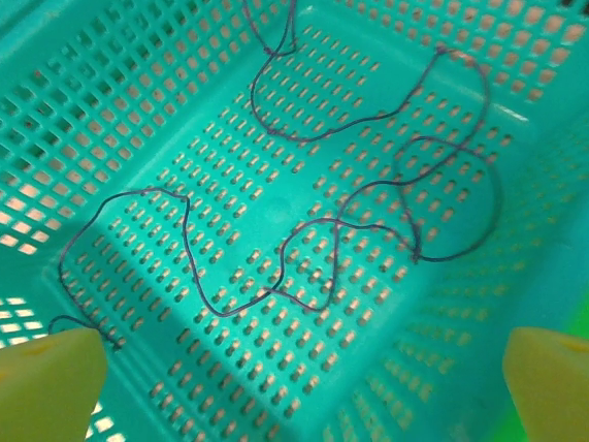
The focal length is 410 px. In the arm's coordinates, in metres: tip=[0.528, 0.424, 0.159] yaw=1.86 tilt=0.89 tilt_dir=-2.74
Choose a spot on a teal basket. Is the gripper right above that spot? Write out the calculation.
Teal basket: pixel (113, 59)
Where the gripper would land: (337, 365)
Offset right in the picture ≈ -0.118 m
Offset up in the picture ≈ 0.162 m
Picture right, in the arm's axes = (cos(yaw), sin(yaw)) = (cos(1.86), sin(1.86)) = (-0.285, 0.958)
Picture up, in the arm's axes = (-sin(yaw), cos(yaw)) = (-0.958, -0.285)
Move = offset right * picture right + offset up * picture up = -0.118 * (-0.285, 0.958) + 0.162 * (-0.958, -0.285) = (-0.122, -0.159) m
New position = tip + move = (0.528, 0.424) + (-0.122, -0.159) = (0.406, 0.265) m
Length of the move = sqrt((-0.122)^2 + (-0.159)^2) = 0.200 m
Lined up (within 0.02 m)? 0.200 >= 0.02, so no
